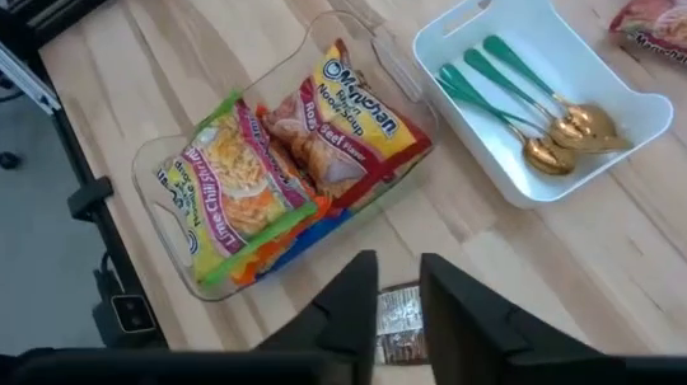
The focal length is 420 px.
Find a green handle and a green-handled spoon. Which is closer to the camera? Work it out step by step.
Green handle: pixel (495, 46), depth ≈ 44.4 cm
Green-handled spoon: pixel (552, 159), depth ≈ 38.6 cm
Compare the depths: 38.6 < 44.4
Closer to the camera: green-handled spoon
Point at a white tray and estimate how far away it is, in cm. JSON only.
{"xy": [509, 6], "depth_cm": 41.0}
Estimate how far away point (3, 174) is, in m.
1.616
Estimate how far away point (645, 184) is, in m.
0.393
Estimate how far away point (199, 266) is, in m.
0.345
